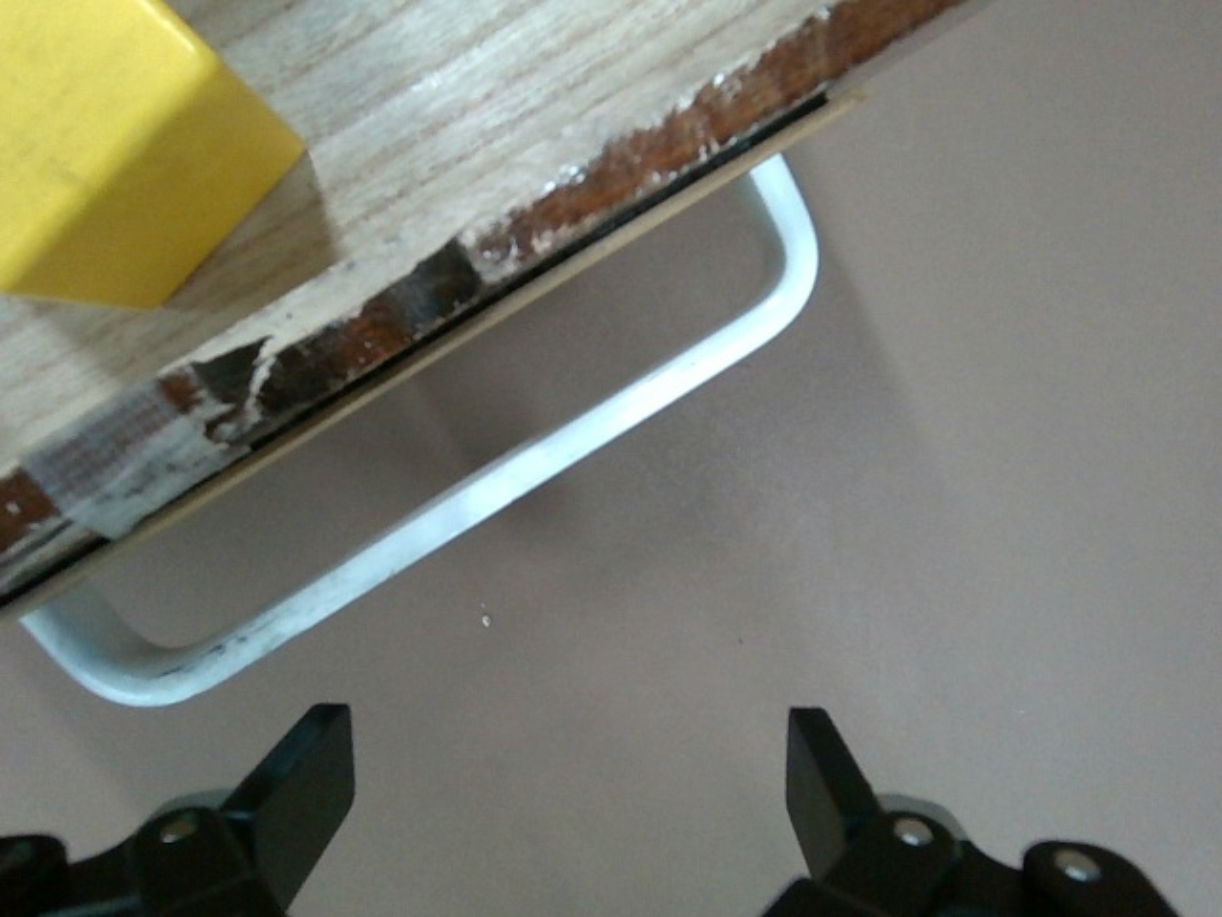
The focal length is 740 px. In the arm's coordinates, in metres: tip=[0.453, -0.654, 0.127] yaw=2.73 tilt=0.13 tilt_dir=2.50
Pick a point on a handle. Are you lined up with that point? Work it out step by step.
Handle: pixel (79, 629)
Going straight down, the gripper lands at: (550, 582)
Offset right in the image ≈ -0.089 m
Offset up in the image ≈ 0.037 m (measured parallel to the ground, though from here the point appears below the landing spot)
Image right, in the arm's axes = (cos(yaw), sin(yaw)) = (cos(2.73), sin(2.73)) = (-0.916, 0.400)
Image up, in the arm's axes = (-sin(yaw), cos(yaw)) = (-0.400, -0.916)
Move = offset right × image right + offset up × image up = -0.089 × (-0.916, 0.400) + 0.037 × (-0.400, -0.916) = (0.067, -0.069) m
Goal = tip + move = (0.453, -0.654) + (0.067, -0.069) = (0.520, -0.723) m
Distance to move = √(0.067² + (-0.069)²) = 0.096 m
Lined up (within 0.02 m)? 0.096 ≥ 0.02, so no
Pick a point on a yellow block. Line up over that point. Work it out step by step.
Yellow block: pixel (138, 151)
Going straight down, the gripper lands at: (550, 582)
Offset right in the image ≈ -0.063 m
Offset up in the image ≈ 0.115 m
Image right, in the arm's axes = (cos(yaw), sin(yaw)) = (cos(2.73), sin(2.73)) = (-0.916, 0.400)
Image up, in the arm's axes = (-sin(yaw), cos(yaw)) = (-0.400, -0.916)
Move = offset right × image right + offset up × image up = -0.063 × (-0.916, 0.400) + 0.115 × (-0.400, -0.916) = (0.012, -0.131) m
Goal = tip + move = (0.453, -0.654) + (0.012, -0.131) = (0.465, -0.785) m
Distance to move = √(0.012² + (-0.131)²) = 0.132 m
Lined up to begin with (within 0.02 m)? 0.132 ≥ 0.02, so no
